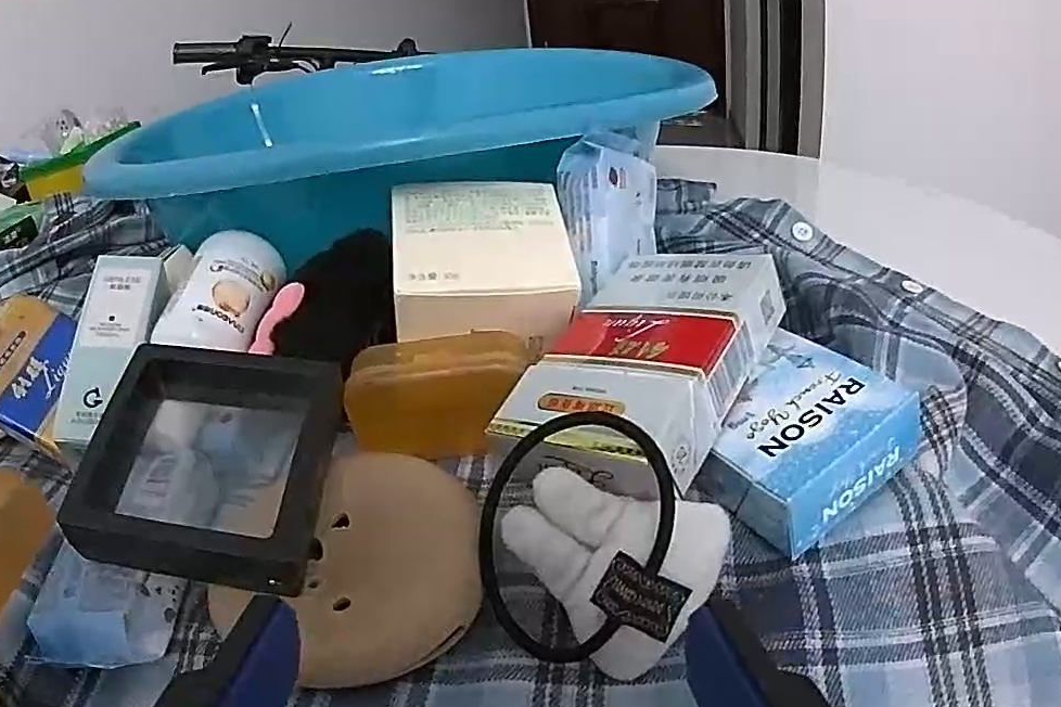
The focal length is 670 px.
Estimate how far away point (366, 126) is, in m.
0.46
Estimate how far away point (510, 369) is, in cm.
19.8
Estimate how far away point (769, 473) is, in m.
0.16
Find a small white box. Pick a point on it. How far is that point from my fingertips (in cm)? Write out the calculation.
Where the fingertips would meet: at (491, 615), depth: about 12.9 cm
Small white box: at (480, 253), depth: about 20.5 cm
Ahead = object depth - fingertip depth = 20.5 - 12.9 = 7.6 cm
Right of the fingertips: about -0.3 cm
Down from the fingertips: about -9.3 cm
Straight-line distance = sqrt(ahead^2 + right^2 + down^2) = sqrt(7.6^2 + (-0.3)^2 + (-9.3)^2) = 12.0 cm
